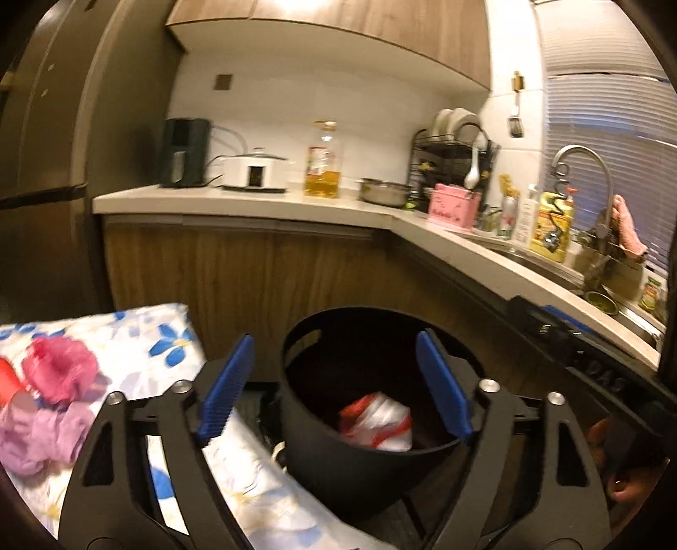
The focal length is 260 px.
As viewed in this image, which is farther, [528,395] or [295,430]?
[528,395]

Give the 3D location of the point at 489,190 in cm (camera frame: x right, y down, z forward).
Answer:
(71.8, -37.0, 100.7)

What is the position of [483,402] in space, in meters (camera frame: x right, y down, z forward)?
(0.048, 0.044, 0.066)

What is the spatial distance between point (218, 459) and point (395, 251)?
71.2 centimetres

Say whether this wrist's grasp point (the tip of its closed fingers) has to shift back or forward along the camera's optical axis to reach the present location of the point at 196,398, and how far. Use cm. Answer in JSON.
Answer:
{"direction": "back", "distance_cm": 6.4}

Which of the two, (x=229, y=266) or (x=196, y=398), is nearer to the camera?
(x=196, y=398)

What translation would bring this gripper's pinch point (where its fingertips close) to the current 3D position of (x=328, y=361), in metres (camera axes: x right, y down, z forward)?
(-0.010, 0.094, 0.213)

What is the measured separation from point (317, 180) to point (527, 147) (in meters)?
0.920

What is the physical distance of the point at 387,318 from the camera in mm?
343

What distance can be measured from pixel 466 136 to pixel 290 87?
865mm

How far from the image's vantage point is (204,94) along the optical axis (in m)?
0.926

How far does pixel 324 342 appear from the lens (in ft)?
1.087

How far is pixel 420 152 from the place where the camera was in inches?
49.32

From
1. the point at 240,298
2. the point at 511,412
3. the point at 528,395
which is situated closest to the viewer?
the point at 511,412

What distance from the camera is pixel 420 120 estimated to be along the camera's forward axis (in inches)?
48.06

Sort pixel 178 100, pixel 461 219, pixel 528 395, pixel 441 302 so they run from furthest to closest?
pixel 178 100, pixel 461 219, pixel 441 302, pixel 528 395

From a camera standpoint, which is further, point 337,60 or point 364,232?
point 337,60

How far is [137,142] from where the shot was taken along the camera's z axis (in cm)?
70.8

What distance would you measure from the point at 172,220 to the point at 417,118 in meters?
1.301

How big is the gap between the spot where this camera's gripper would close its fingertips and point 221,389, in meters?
0.068

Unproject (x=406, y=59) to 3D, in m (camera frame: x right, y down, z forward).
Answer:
(0.323, -0.956, 0.848)

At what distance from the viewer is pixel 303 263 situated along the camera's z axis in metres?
0.782

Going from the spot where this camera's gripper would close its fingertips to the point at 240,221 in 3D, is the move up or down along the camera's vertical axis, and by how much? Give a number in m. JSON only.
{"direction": "up", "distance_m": 0.171}

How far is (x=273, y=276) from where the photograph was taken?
2.532 ft

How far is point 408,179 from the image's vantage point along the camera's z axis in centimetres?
133.4

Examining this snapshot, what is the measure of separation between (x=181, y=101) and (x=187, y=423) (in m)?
1.415

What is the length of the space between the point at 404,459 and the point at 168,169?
1.089m
